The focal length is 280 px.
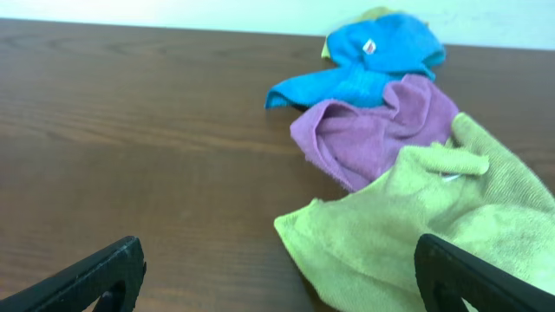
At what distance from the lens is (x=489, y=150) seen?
0.853ft

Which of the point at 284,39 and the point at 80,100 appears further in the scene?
the point at 284,39

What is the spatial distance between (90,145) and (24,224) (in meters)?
0.104

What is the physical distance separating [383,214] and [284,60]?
349 millimetres

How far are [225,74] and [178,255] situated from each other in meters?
0.296

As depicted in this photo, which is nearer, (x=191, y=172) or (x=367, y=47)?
(x=191, y=172)

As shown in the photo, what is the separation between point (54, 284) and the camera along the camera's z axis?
6.2 centimetres

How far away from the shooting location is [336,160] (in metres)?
0.289

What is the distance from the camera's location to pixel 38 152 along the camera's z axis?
1.024 ft

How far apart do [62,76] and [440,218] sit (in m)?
0.529

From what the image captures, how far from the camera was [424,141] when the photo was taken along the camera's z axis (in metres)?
0.322

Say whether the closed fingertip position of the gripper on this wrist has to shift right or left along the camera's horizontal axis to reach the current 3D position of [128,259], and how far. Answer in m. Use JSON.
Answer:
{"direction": "left", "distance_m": 0.045}

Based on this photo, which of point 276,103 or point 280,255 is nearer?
point 280,255

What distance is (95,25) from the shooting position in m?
0.569

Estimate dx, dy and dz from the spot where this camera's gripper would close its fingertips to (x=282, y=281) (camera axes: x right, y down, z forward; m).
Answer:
(0.006, 0.065, 0.126)

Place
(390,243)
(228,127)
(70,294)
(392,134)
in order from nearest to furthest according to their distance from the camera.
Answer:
(70,294), (390,243), (392,134), (228,127)

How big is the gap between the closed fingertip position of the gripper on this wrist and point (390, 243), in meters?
0.142

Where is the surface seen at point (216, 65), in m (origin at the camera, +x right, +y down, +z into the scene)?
(-0.096, -0.147, 0.463)

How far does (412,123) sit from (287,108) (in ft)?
0.516

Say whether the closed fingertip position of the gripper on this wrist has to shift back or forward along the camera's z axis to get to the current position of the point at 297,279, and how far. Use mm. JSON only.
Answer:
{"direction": "forward", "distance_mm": 128}

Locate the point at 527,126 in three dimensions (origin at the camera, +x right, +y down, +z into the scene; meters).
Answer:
(0.337, -0.038, 0.372)

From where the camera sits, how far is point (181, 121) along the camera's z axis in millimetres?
358

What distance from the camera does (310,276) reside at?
21.5cm

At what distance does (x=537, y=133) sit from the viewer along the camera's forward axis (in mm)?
362

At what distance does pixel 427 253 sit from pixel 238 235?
18.4 cm

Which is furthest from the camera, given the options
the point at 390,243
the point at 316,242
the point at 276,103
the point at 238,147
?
the point at 276,103

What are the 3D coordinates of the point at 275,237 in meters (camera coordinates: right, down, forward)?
(0.000, 0.073, 0.249)
